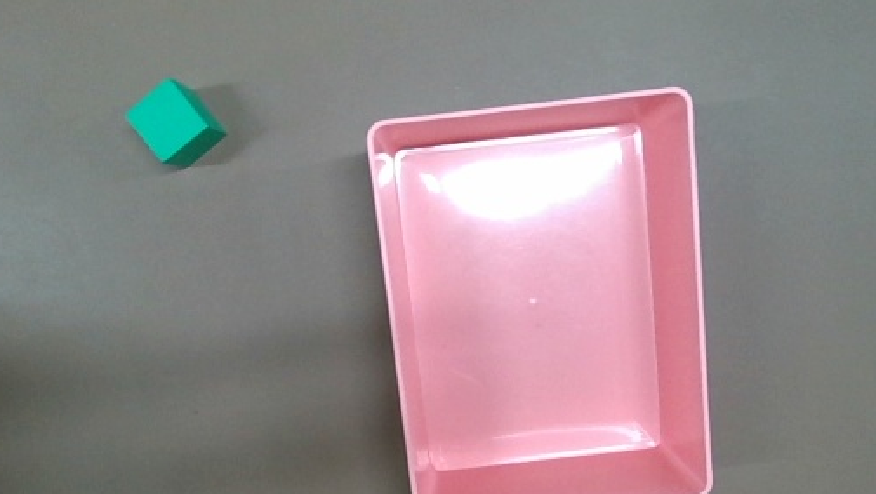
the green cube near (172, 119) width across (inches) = 2
